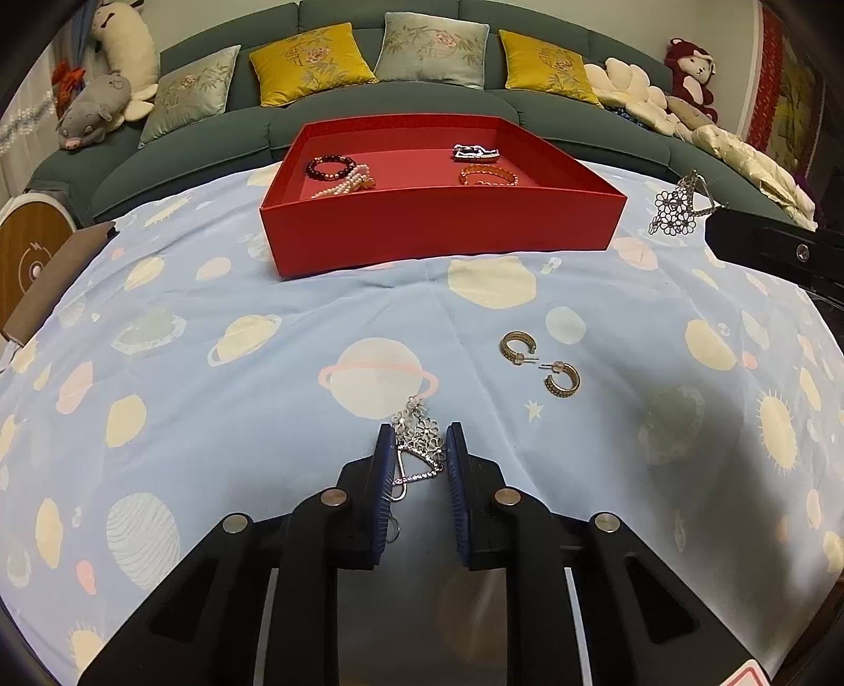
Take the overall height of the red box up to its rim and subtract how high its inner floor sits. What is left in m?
0.047
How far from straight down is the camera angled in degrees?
39
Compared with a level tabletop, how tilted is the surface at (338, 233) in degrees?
89
